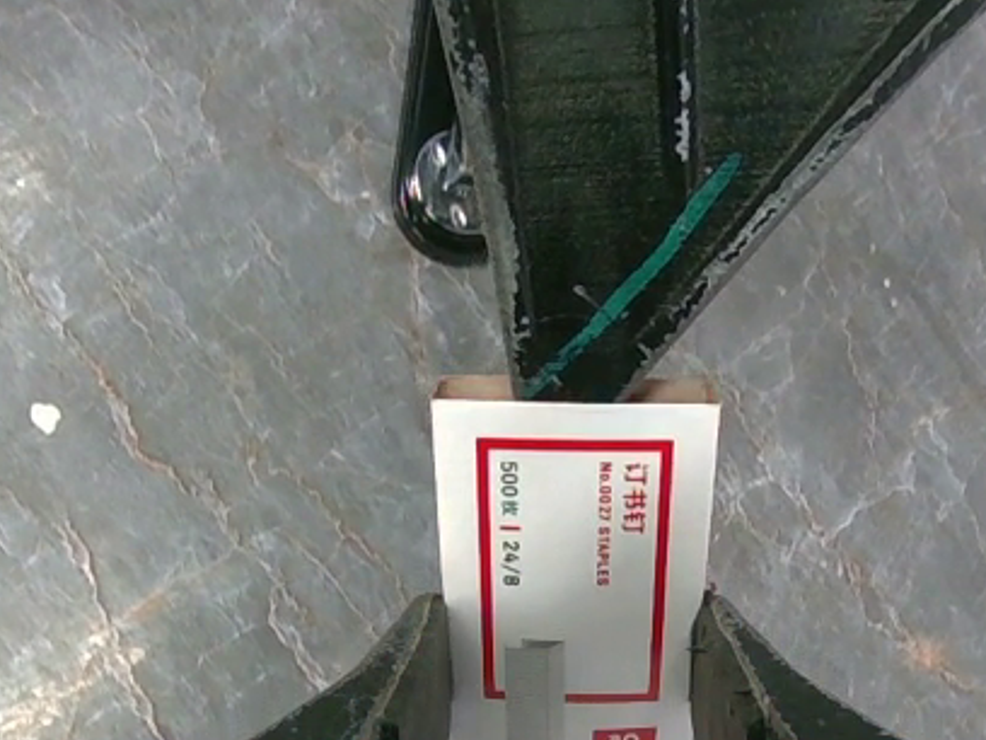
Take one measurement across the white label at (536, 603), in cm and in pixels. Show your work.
True span ≈ 3.6 cm
Edge pixels: (448, 603), (699, 603)
Span in the image = 699 − 448 = 251 px
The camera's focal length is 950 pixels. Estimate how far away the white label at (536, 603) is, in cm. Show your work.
Depth = focal length × true span ÷ span in the image = 950 × 3.6 ÷ 251 = 13.6 cm
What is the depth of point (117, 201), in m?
0.239
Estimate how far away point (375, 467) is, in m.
0.266
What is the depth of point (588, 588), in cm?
13.6
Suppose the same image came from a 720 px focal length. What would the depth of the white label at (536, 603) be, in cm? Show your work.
Depth = focal length × true span ÷ span in the image = 720 × 3.6 ÷ 251 = 10.3 cm
